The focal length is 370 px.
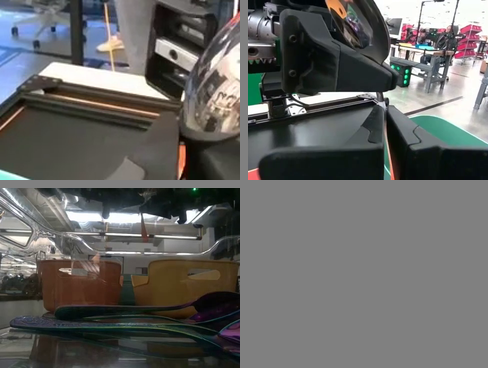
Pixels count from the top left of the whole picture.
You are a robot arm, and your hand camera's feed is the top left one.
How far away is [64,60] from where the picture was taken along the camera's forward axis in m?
2.791

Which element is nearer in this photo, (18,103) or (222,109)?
(222,109)

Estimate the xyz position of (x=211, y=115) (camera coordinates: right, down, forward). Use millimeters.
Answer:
(21, 6, 85)

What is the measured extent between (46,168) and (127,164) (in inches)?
18.09

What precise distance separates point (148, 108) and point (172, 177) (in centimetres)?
55.4

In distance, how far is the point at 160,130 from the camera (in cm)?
9.1

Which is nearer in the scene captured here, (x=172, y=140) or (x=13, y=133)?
(x=172, y=140)

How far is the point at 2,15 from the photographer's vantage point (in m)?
3.653

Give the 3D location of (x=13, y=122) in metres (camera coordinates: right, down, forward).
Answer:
(-0.170, 0.051, 0.605)

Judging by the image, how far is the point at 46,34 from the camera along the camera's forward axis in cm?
320.5

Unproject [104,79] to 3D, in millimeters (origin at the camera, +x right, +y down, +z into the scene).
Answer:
(-28, -21, 714)

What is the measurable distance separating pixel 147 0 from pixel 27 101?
2.783 feet

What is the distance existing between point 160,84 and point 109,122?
38.1 centimetres

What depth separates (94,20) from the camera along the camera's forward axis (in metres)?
3.232

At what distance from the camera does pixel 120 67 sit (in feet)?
8.267

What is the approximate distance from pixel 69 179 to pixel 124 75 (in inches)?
11.54

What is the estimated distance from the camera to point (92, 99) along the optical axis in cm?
65.2

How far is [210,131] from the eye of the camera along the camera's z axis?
0.085 m

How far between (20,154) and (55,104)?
120mm

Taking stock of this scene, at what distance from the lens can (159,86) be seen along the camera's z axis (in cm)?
22.7

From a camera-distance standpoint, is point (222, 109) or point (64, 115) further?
point (64, 115)
